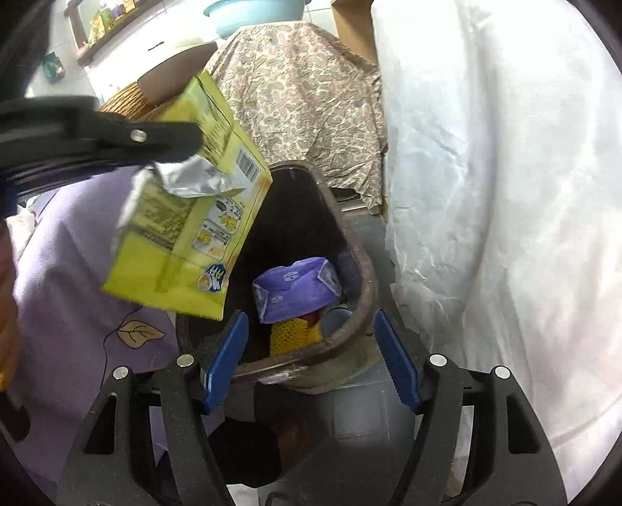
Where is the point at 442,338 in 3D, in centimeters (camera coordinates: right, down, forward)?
(25.2, 16.7, 39.1)

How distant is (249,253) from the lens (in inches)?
17.42

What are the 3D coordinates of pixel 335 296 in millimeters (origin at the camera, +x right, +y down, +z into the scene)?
(41, 74, 398)

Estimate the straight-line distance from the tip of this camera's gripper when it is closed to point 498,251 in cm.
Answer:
15.5

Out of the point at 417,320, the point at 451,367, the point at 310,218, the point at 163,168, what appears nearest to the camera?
the point at 451,367

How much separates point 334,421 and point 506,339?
606 mm

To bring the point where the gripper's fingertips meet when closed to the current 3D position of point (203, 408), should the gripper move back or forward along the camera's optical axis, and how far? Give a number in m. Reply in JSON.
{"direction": "back", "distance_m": 0.073}

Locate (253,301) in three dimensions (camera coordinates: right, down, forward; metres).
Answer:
(-0.113, 0.096, 0.452)

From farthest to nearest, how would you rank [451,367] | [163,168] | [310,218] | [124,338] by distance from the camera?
[310,218], [124,338], [163,168], [451,367]

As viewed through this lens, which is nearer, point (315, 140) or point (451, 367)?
point (451, 367)

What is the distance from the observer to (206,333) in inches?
9.79

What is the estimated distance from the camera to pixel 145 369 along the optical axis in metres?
0.15

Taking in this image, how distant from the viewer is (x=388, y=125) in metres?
0.40

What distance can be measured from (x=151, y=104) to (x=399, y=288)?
1.01 metres

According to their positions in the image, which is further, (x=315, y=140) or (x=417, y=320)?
(x=315, y=140)

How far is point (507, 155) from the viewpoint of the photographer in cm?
12.5

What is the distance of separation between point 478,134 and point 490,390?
0.25 metres

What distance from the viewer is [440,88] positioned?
20.9 centimetres

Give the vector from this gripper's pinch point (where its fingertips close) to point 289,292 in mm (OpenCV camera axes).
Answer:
(-40, 37, 295)

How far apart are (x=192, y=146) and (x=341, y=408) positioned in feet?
2.33

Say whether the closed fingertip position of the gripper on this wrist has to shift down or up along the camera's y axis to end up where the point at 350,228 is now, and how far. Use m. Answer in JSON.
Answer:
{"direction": "up", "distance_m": 0.060}

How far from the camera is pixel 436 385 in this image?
0.06 meters

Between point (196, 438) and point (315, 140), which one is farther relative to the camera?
point (315, 140)

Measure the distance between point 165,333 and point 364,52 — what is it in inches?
45.47

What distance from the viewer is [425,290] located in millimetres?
429

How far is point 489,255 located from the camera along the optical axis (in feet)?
0.54

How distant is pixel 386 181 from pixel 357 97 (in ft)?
1.02
